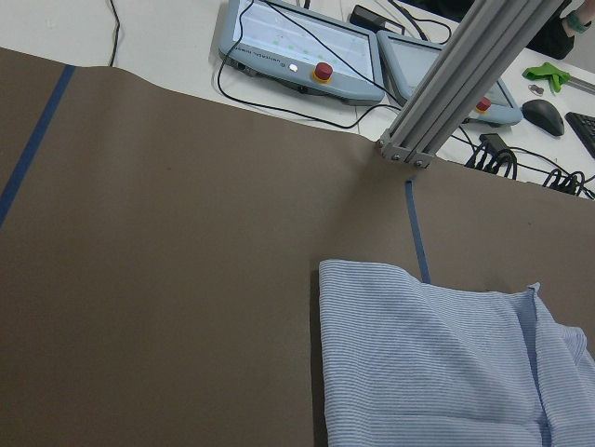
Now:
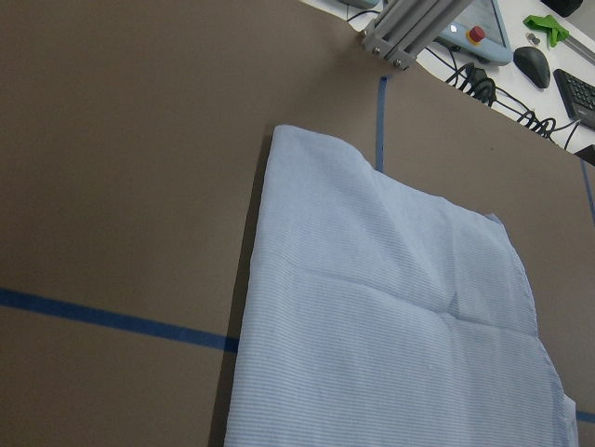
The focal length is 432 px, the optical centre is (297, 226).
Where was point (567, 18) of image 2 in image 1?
[564, 59]
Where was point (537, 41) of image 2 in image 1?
[541, 90]
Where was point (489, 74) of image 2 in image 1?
[504, 138]
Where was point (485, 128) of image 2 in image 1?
[518, 205]
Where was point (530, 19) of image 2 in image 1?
[528, 71]
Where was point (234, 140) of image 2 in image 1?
[284, 286]
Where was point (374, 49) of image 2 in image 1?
[393, 156]
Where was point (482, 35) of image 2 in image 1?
[489, 103]
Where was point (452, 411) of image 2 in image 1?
out of view
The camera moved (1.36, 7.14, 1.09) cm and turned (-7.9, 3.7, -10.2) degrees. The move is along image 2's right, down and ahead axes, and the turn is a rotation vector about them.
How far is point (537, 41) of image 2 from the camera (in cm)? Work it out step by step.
Match in image 1: (541, 90)
Lens distortion: small
Corrected for the turn = (541, 90) rotated by (7.9, -3.7, 10.2) degrees = (541, 72)
Disparity in y = 72 - 41 = 31 px
Pixels from centre = 72 - 226 = -154 px
Depth = (focal length · move down - pixels from centre · move ahead) / disparity = (432 · 7.14 - (-154) · 1.09) / 31 = (3084.48 - (-167.86)) / 31 = 3252.34 / 31 = 104.9 cm
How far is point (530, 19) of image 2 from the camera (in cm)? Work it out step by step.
Match in image 1: (528, 71)
Lens distortion: small
Corrected for the turn = (528, 71) rotated by (7.9, -3.7, 10.2) degrees = (534, 50)
Disparity in y = 50 - 19 = 31 px
Pixels from centre = 50 - 226 = -176 px
Depth = (focal length · move down - pixels from centre · move ahead) / disparity = (432 · 7.14 - (-176) · 1.09) / 31 = (3084.48 - (-191.84)) / 31 = 3276.32 / 31 = 105.7 cm
